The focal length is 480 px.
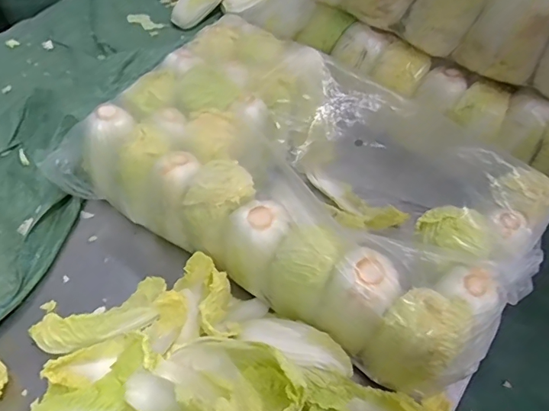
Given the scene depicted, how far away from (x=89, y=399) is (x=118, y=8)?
0.885m

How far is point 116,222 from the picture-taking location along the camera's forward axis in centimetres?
76.2

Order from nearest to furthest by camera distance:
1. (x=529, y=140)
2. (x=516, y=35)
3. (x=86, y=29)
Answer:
(x=516, y=35)
(x=529, y=140)
(x=86, y=29)

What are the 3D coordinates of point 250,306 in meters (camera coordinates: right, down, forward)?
(-0.035, 0.144, 0.683)

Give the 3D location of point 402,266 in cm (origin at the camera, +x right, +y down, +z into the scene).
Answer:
(14.5, 7.0, 54.4)

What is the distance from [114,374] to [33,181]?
37.5 centimetres

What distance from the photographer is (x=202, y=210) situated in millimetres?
605

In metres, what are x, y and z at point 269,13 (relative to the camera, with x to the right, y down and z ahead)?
(-0.010, -0.361, 0.923)

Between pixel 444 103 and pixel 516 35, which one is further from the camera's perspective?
pixel 444 103

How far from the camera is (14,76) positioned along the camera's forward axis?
936 millimetres

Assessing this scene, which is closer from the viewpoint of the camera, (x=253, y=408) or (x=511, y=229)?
(x=253, y=408)

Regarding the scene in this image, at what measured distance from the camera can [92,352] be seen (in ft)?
1.958

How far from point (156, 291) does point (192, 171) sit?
0.615ft

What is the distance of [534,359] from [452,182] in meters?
1.162

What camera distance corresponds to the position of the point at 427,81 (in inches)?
31.64

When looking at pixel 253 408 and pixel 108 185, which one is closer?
pixel 253 408

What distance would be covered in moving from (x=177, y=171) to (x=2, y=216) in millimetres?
307

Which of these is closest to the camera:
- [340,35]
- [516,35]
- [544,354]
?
[516,35]

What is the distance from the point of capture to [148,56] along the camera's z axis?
874 mm

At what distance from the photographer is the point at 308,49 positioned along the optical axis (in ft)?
2.623

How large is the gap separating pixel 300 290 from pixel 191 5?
0.734 m

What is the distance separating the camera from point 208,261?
0.649 metres

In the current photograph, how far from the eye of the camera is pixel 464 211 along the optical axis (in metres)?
0.607
